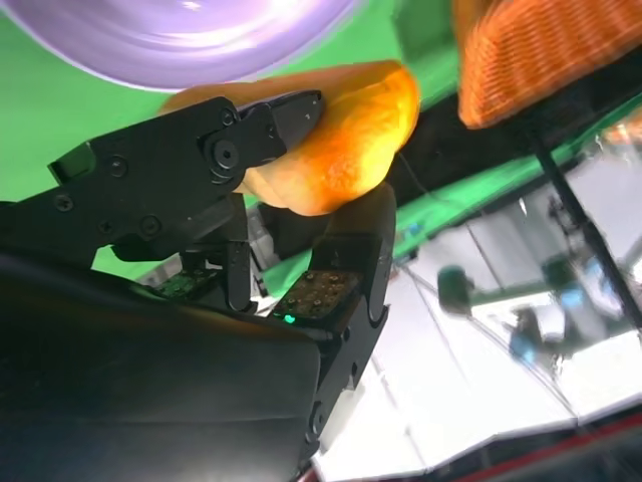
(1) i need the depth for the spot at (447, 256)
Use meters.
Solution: 1.84 metres
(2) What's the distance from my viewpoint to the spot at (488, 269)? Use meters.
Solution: 1.77 metres
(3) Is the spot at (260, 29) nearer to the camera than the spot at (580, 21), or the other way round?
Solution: the spot at (260, 29)
